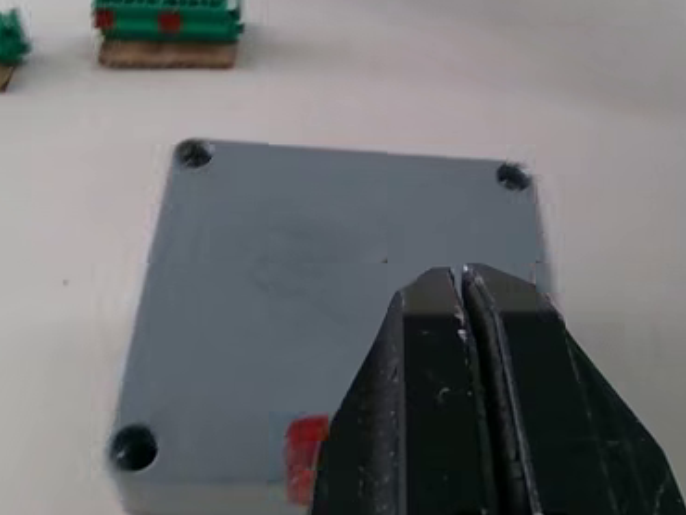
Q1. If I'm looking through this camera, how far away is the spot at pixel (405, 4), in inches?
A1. 10.7 in

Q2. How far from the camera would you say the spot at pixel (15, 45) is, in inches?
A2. 9.1 in

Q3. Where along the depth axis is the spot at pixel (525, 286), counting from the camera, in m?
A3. 0.082 m

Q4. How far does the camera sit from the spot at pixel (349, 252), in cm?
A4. 14.0 cm

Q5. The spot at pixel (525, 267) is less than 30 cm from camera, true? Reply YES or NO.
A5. YES

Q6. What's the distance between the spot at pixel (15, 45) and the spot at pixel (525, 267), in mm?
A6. 182 mm

